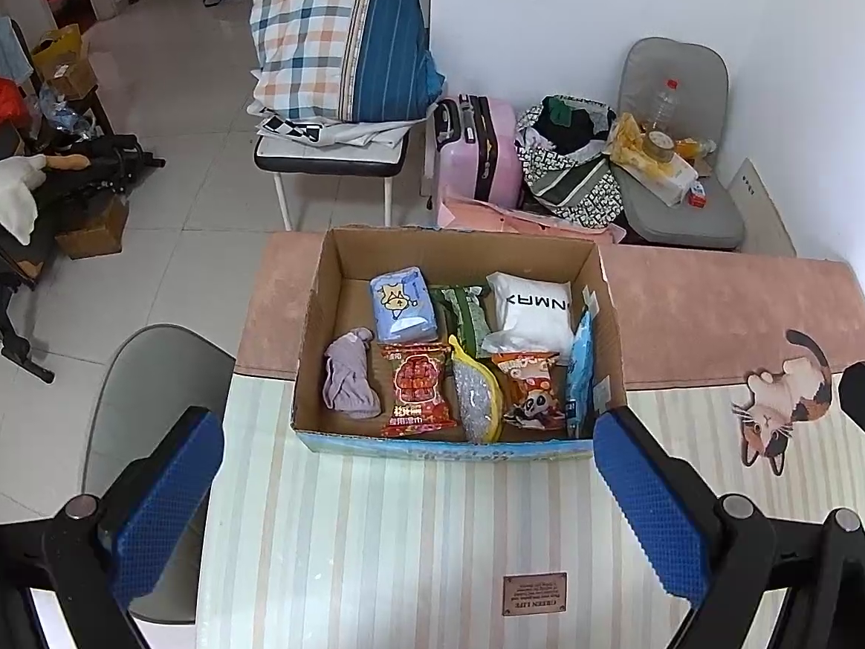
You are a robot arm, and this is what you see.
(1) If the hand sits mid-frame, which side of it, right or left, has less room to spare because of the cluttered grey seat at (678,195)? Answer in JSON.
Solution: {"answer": "right"}
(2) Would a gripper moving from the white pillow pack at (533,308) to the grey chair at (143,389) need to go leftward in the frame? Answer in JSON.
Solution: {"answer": "yes"}
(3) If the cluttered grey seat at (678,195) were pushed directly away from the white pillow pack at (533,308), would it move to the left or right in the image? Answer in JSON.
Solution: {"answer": "right"}
